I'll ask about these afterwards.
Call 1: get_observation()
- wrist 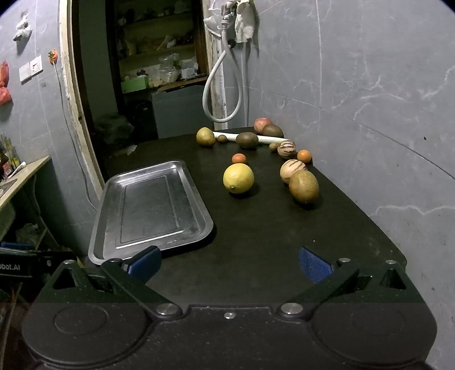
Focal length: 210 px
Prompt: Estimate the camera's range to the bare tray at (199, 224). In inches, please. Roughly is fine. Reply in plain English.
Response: The bare tray at (199, 224) is at a depth of 13 inches.

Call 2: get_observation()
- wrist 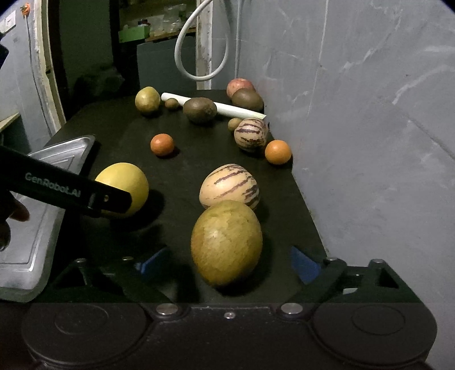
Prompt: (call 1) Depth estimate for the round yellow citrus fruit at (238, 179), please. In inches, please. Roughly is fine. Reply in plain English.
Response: The range from the camera to the round yellow citrus fruit at (238, 179) is 15 inches.

